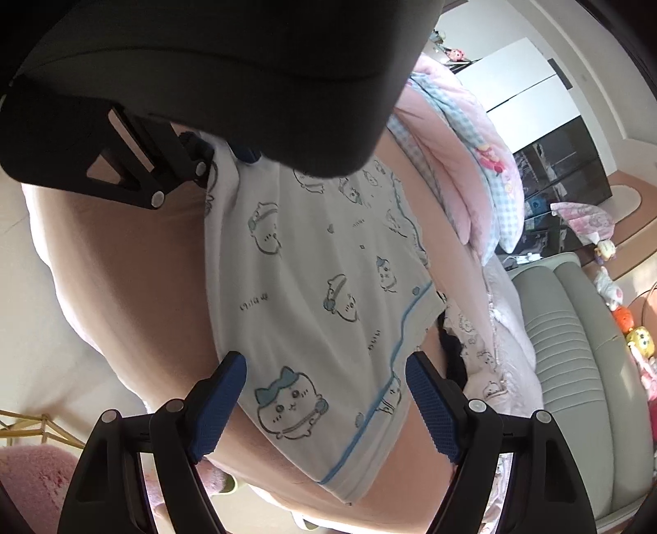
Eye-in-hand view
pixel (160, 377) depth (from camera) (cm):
8.9
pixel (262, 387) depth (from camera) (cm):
10.9
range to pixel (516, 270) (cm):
129.4
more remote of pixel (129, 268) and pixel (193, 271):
pixel (193, 271)
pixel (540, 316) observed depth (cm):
90.3
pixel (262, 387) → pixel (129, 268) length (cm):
8.6
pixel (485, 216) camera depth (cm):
66.6
